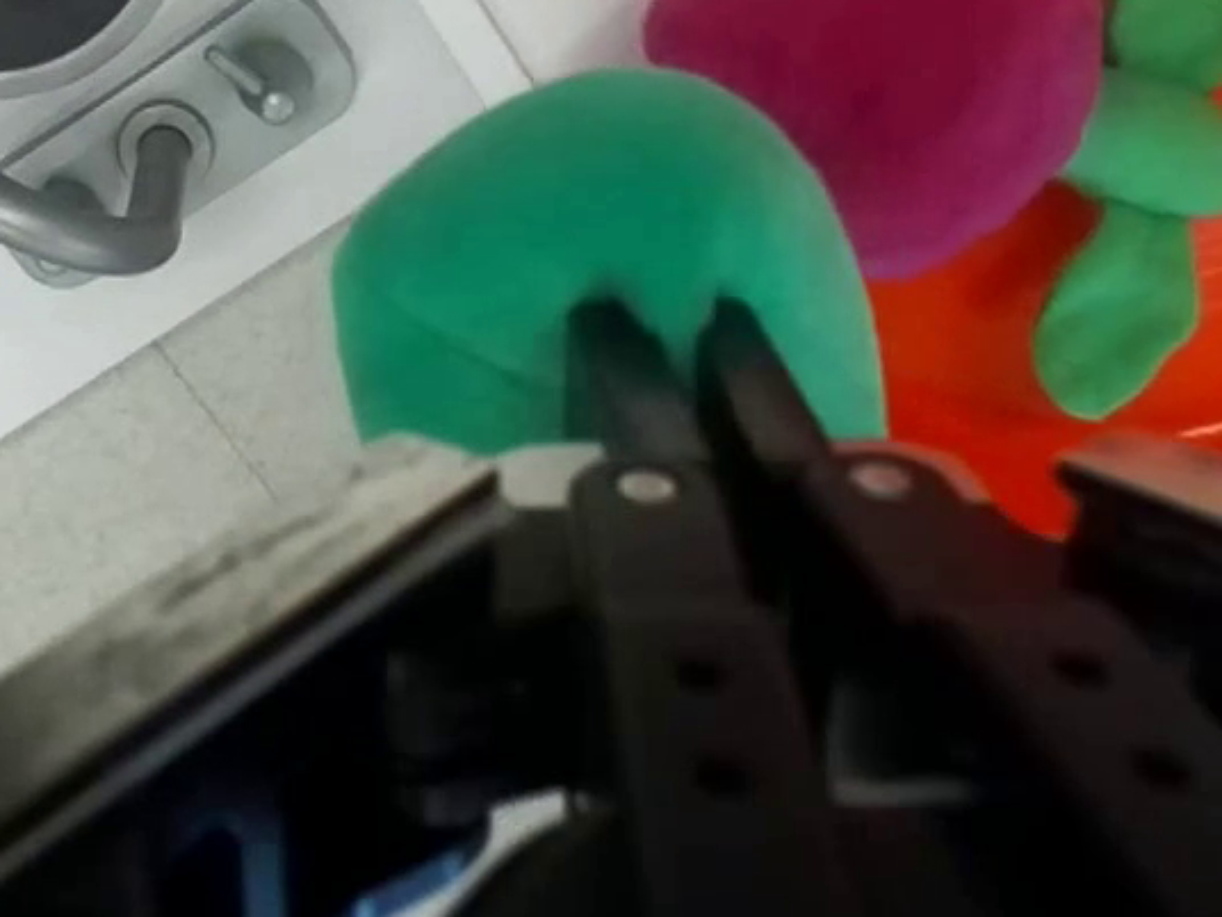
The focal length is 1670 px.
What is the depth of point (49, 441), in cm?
118.8
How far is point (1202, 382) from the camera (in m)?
0.297
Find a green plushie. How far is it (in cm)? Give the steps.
Location: (625, 188)
Edges: (333, 271), (852, 249)
Span in the image = √((852 - 333)² + (271 - 249)²) = 519 px
Real span ≈ 5.5 cm
Depth = focal length × real span / span in the image = 1670 × 5.5 / 519 = 17.7 cm
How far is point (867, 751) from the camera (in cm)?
11.8
